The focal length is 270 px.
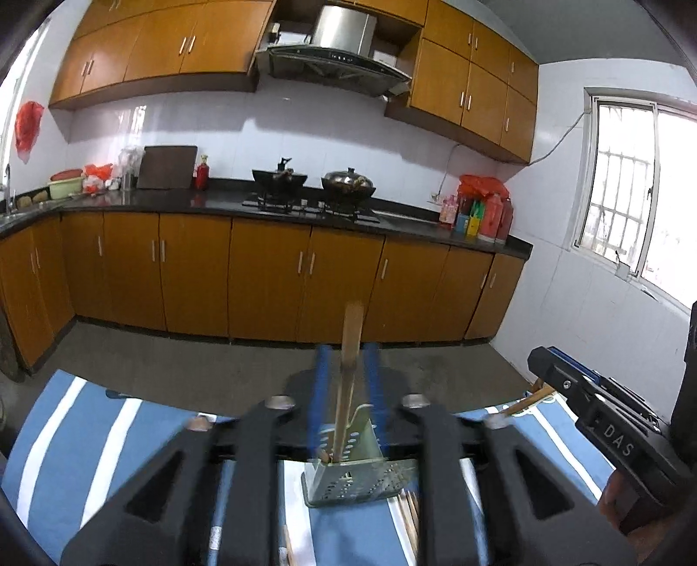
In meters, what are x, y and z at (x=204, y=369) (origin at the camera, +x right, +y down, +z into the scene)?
(-0.718, 0.435, 1.160)

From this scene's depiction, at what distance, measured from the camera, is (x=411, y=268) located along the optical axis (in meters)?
1.460

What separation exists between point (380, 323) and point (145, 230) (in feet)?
4.539

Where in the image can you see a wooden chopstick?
(351,348)

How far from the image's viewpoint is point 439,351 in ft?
5.750

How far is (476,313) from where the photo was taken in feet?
5.695

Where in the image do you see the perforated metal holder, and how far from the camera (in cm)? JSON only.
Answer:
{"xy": [357, 483], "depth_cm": 22.7}

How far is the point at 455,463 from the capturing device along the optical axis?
0.171 ft

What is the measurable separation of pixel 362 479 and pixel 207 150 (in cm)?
183.6

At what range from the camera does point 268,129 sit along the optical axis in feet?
4.814

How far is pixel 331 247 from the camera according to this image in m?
1.300

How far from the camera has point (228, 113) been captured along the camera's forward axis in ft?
4.427

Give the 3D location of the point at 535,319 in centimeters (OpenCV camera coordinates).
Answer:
(132.1, 25.7, 154.8)

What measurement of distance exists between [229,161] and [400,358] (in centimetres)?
166.0

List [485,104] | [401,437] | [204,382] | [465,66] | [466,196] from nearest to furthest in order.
[401,437] → [204,382] → [465,66] → [485,104] → [466,196]

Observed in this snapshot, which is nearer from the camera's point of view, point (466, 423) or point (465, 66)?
point (466, 423)

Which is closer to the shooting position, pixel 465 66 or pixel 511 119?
pixel 465 66

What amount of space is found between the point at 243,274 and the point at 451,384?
1315mm

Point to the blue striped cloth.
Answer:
[65, 436]

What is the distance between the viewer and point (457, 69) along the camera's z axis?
1.201 m
